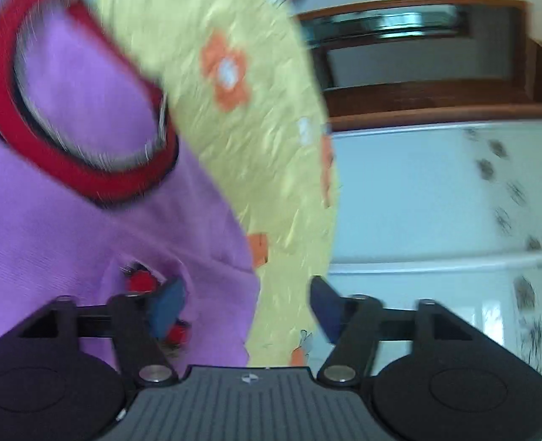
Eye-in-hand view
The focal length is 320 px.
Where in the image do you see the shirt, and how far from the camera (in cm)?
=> (63,221), 13.9 cm
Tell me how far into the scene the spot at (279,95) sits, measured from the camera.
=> approx. 44.5 cm
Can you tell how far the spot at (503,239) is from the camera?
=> approx. 80.8 cm
